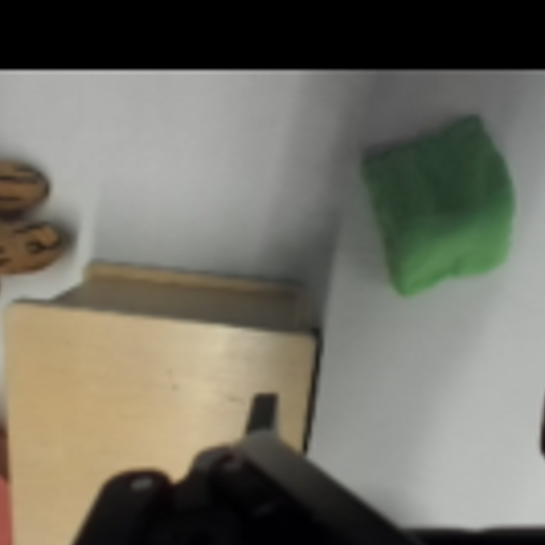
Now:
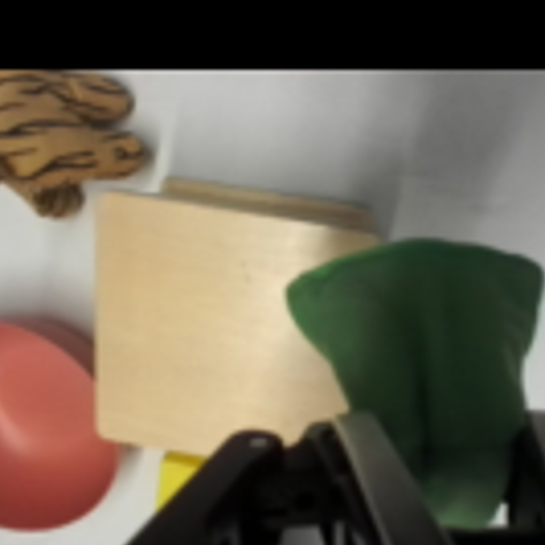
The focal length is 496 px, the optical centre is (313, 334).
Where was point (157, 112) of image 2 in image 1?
[76, 198]
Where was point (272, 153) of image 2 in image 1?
[201, 236]
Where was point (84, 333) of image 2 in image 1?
[5, 428]
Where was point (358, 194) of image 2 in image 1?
[293, 274]
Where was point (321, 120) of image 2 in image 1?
[250, 202]
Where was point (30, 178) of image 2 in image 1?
out of view
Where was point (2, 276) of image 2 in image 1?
out of view
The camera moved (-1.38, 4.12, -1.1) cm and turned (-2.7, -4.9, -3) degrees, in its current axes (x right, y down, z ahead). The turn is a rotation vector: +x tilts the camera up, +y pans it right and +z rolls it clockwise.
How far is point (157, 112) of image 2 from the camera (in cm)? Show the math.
In image 1: (76, 198)
Lens distortion: small
Corrected for the turn = (76, 198) rotated by (2.7, 4.9, 3) degrees = (131, 167)
Disparity in y = 167 − 112 = 55 px
Pixels from centre = 167 − 334 = -167 px
Depth = (focal length × move down − pixels from centre × move ahead) ÷ disparity = (496 × 4.12 − (-167) × (-1.1)) ÷ 55 = (2043.52 − 183.7) ÷ 55 = 1859.82 ÷ 55 = 33.8 cm
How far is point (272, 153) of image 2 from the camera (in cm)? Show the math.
In image 1: (201, 236)
Lens distortion: small
Corrected for the turn = (201, 236) rotated by (2.7, 4.9, 3) degrees = (250, 209)
Disparity in y = 209 − 153 = 56 px
Pixels from centre = 209 − 334 = -125 px
Depth = (focal length × move down − pixels from centre × move ahead) ÷ disparity = (496 × 4.12 − (-125) × (-1.1)) ÷ 56 = (2043.52 − 137.5) ÷ 56 = 1906.02 ÷ 56 = 34.0 cm
